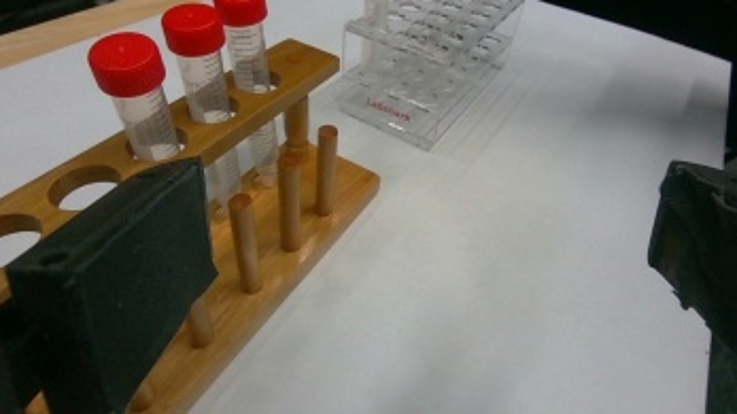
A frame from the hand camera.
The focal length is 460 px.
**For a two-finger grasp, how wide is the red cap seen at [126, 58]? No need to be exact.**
The red cap seen at [126, 58] has a width of 2 centimetres.

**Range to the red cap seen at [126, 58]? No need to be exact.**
The camera sees the red cap seen at [126, 58] at a depth of 14 centimetres.

